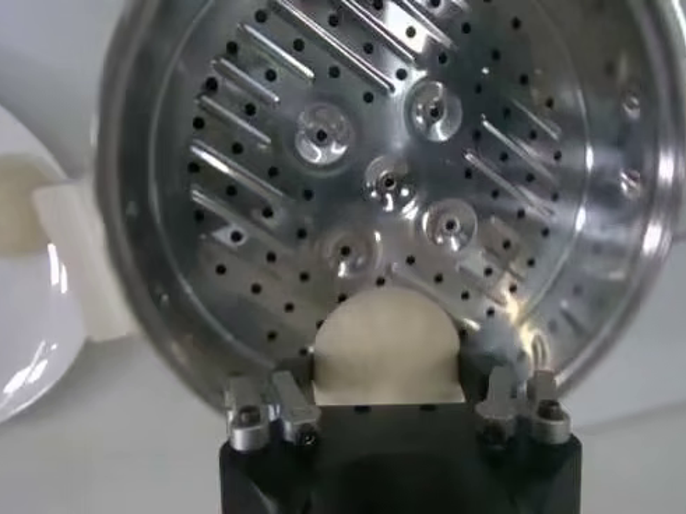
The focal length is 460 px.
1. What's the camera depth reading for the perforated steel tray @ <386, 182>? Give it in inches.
roughly 11.3 inches
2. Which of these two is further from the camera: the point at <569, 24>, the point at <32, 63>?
the point at <32, 63>
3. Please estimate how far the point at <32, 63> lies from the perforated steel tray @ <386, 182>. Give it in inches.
roughly 12.1 inches
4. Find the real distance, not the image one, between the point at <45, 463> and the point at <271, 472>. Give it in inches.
roughly 17.5 inches
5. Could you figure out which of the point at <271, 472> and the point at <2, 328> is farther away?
the point at <2, 328>
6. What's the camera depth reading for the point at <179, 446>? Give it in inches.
roughly 18.7 inches
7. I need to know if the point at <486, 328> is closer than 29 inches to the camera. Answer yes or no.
yes
